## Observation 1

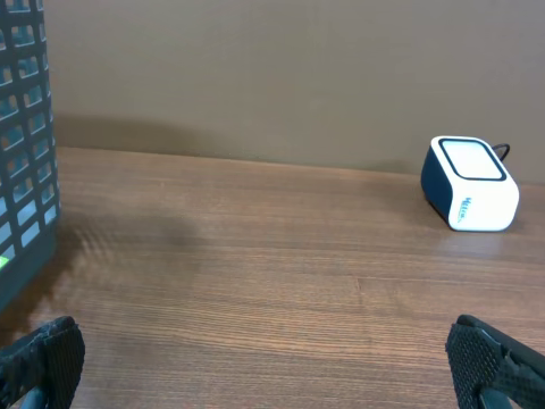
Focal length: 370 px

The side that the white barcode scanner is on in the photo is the right.
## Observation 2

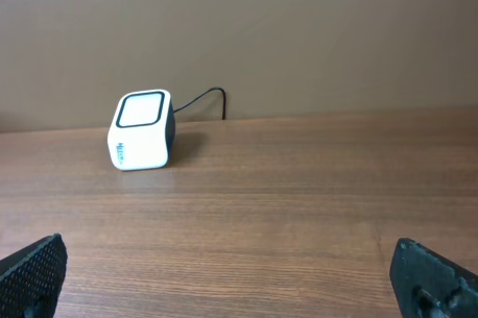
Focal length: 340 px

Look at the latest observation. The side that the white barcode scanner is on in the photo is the left.
